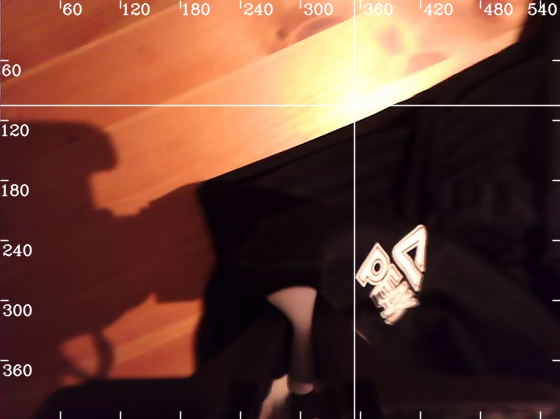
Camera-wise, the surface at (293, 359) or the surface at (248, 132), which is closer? The surface at (293, 359)
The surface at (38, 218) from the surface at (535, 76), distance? Approx. 33.3 cm
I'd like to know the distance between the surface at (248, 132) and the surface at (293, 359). Approx. 17.7 cm
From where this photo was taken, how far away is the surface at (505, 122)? Approx. 26.0 cm
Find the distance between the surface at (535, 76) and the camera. Approx. 25.7 cm
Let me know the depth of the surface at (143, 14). Approx. 23.7 cm
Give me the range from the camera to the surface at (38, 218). Approx. 25.6 cm
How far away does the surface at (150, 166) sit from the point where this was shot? Approx. 25.5 cm
